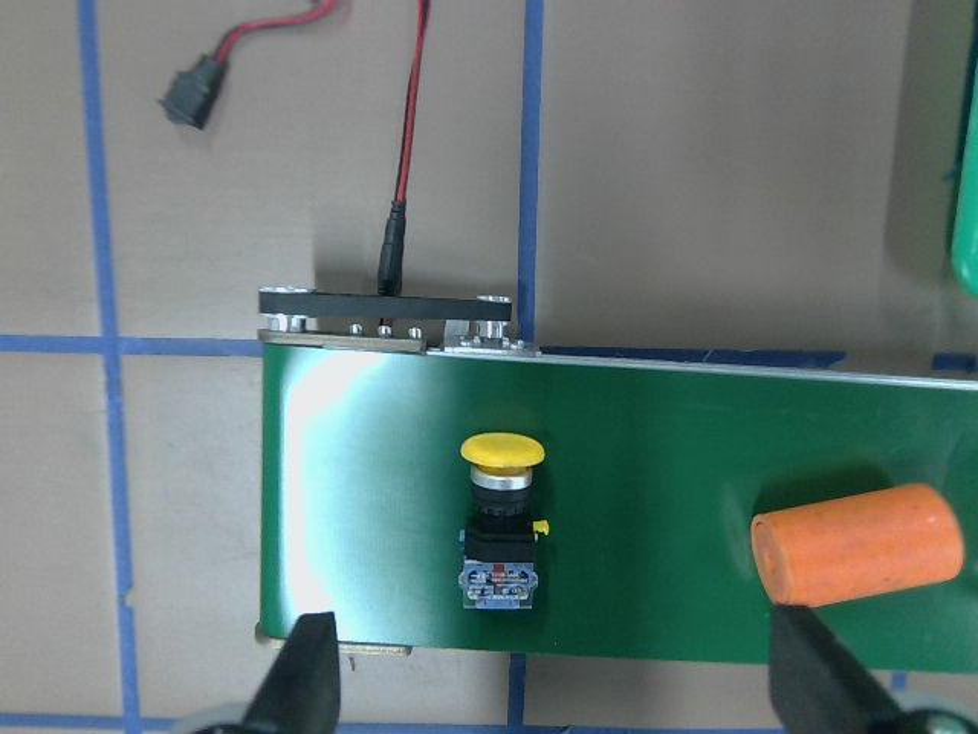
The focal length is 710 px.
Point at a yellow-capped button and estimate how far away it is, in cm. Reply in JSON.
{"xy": [486, 450], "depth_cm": 33.7}
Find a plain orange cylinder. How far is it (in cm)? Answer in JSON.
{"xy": [871, 543], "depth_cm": 32.9}
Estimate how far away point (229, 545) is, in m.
0.43
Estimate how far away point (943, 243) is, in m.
0.40
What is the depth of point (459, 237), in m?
0.40
